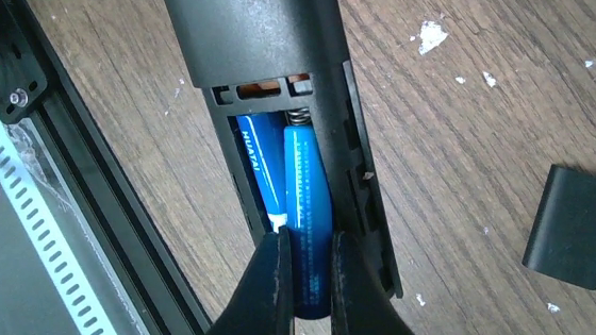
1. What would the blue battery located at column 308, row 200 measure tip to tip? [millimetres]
42
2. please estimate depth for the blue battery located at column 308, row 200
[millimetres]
91
